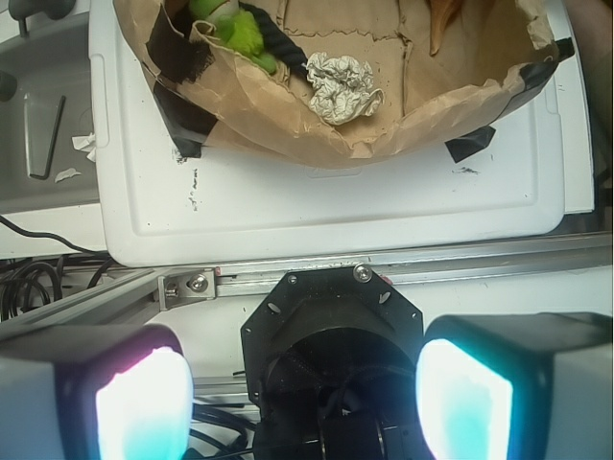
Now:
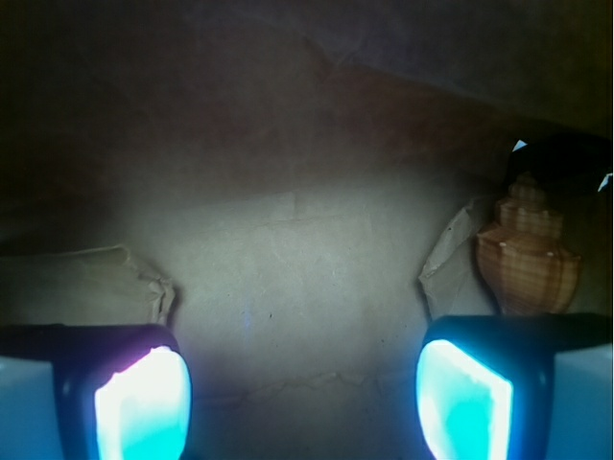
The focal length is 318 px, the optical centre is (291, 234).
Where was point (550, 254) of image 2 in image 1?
out of view
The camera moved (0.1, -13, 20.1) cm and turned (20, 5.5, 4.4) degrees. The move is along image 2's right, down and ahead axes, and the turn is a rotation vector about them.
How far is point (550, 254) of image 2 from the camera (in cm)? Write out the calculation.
Same point in image 1: out of view, so can't triangulate
Depth ≈ 10.1 cm
